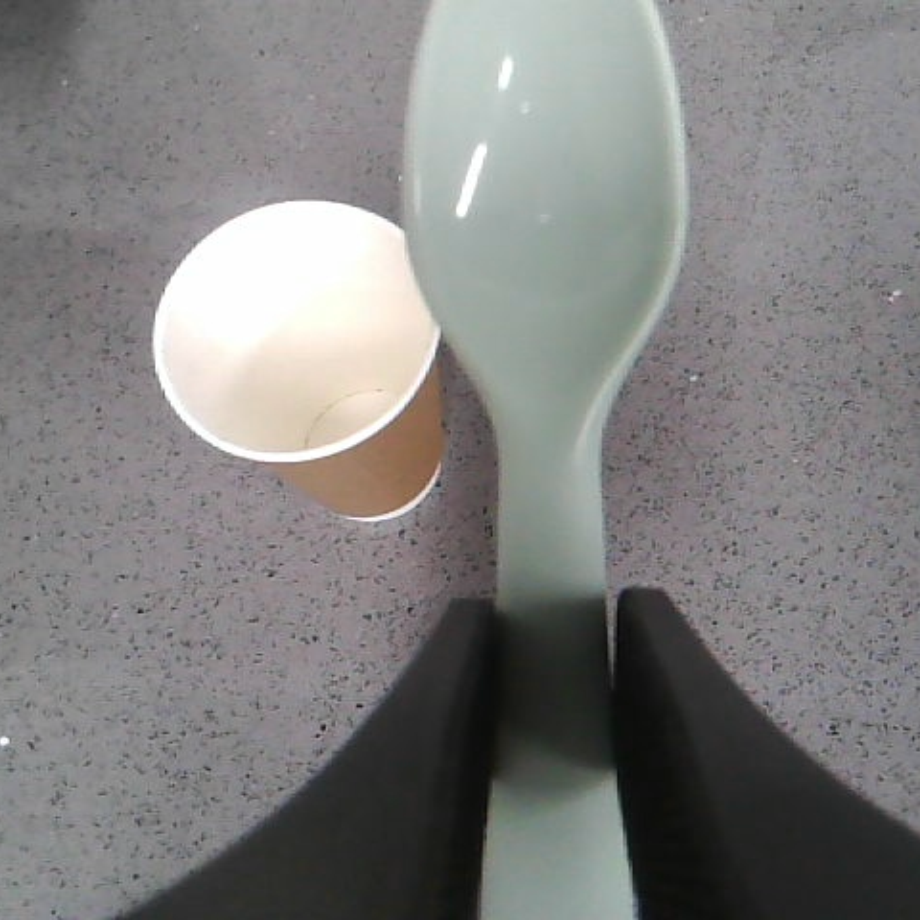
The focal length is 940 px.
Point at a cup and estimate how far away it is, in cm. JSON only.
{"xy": [296, 334], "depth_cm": 36.3}
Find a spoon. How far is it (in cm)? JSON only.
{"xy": [543, 125], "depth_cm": 15.5}
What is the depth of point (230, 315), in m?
0.326
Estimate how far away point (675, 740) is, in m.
0.083
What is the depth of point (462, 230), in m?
0.157
